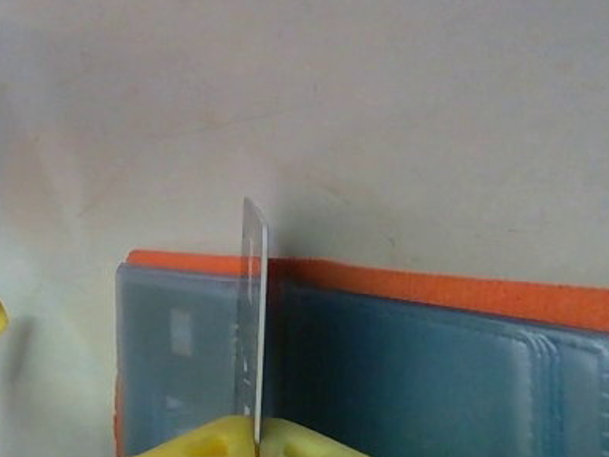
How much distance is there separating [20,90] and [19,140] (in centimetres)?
2.0

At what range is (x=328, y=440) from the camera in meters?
0.083

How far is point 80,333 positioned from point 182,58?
0.100 m

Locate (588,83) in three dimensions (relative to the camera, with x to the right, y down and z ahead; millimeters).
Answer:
(42, -21, 93)

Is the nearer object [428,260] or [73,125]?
[428,260]

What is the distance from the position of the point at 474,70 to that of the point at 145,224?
10.4cm

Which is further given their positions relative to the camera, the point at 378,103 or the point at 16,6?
the point at 16,6

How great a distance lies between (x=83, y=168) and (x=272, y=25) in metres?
0.094

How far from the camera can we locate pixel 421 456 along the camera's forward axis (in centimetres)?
10.4

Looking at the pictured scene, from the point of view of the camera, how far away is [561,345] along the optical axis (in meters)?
0.088

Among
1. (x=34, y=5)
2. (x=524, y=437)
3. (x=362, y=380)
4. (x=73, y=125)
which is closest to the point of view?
(x=524, y=437)

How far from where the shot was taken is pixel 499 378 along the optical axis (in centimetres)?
9.4

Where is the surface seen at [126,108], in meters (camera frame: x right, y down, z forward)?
(-0.054, -0.036, 0.181)

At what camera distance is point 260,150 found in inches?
5.55

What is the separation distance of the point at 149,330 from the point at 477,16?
10.9cm

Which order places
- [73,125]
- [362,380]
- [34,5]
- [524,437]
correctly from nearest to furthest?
[524,437] → [362,380] → [73,125] → [34,5]

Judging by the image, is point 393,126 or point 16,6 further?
point 16,6

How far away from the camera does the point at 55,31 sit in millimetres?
214

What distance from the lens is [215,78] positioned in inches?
5.99

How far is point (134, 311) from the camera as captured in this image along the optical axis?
166 mm

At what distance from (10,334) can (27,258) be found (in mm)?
37

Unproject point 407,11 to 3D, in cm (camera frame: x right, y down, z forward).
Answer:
(1.9, -4.0, 11.4)

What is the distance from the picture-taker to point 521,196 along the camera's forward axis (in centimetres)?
10.0
